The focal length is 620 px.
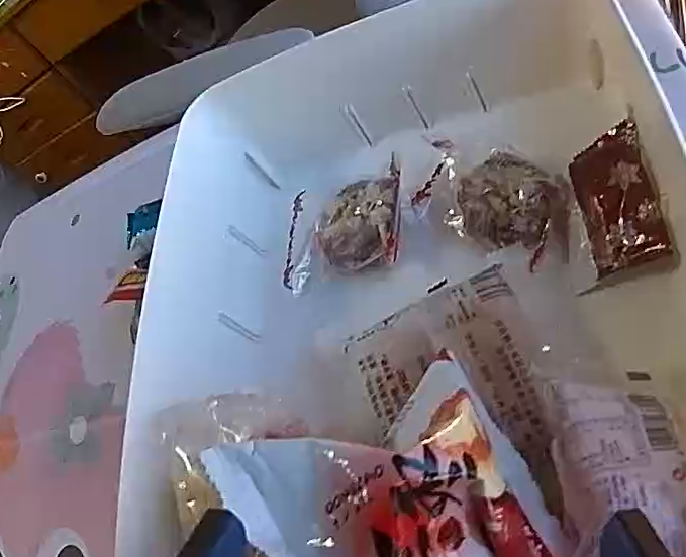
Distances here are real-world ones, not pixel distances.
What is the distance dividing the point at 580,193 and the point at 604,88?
0.09 m

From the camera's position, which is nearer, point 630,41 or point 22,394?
point 630,41

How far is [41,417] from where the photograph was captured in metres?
0.44

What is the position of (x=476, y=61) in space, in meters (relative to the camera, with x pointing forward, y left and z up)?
(0.331, -0.072, 0.125)

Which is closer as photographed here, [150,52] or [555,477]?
[555,477]

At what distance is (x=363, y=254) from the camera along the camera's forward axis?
0.32m

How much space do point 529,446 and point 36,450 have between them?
14.95 inches

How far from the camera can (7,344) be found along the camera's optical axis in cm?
51.6

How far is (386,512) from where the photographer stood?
15.8 cm

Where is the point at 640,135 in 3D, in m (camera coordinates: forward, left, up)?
(0.271, -0.141, 0.073)

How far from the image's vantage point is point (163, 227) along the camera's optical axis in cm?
30.7

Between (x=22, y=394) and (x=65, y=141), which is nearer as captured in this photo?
(x=22, y=394)

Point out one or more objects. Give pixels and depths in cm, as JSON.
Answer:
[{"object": "dark red bar", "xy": [623, 201], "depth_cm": 26.1}, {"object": "white bin", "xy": [381, 65], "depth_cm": 33.8}]

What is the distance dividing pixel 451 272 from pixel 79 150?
52.60 inches

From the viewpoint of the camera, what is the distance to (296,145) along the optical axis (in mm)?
387

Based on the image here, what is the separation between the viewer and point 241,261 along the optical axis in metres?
0.36

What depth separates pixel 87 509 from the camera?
366 millimetres

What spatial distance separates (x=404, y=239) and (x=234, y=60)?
28.2 centimetres
